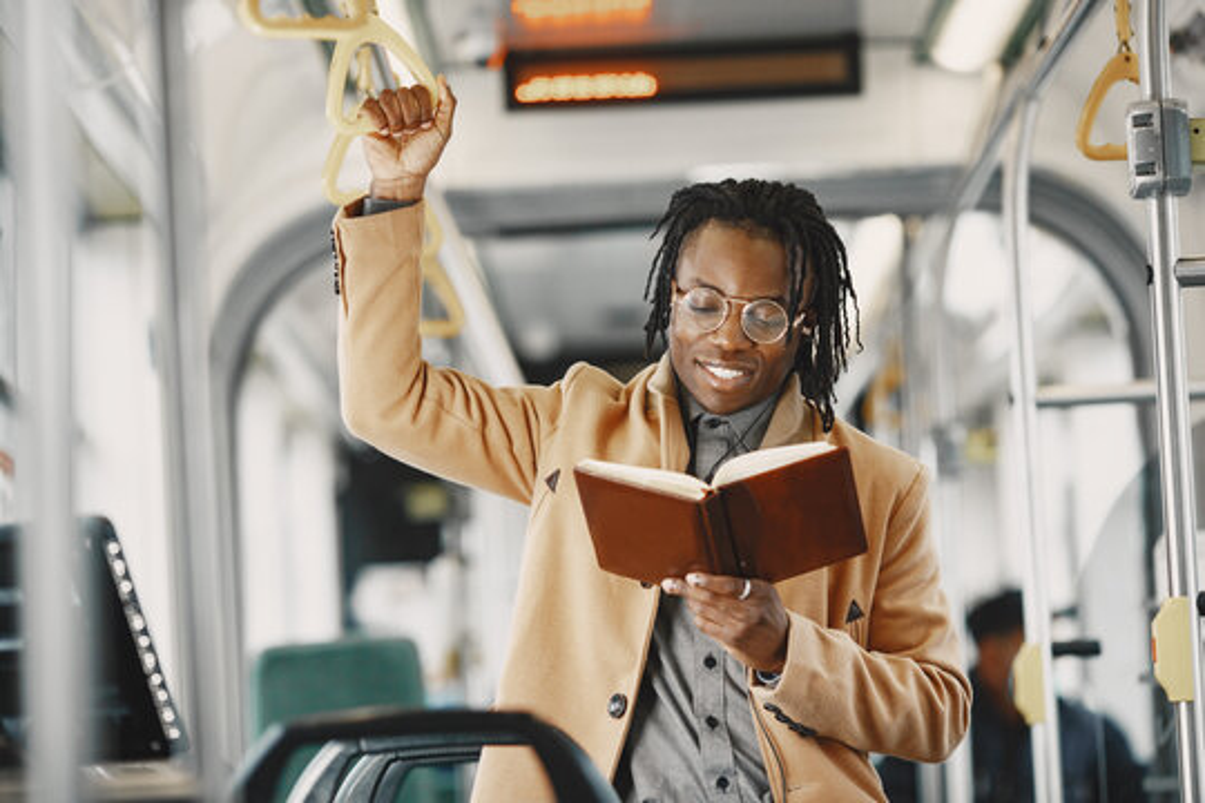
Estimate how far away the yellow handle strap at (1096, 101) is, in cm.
275.8
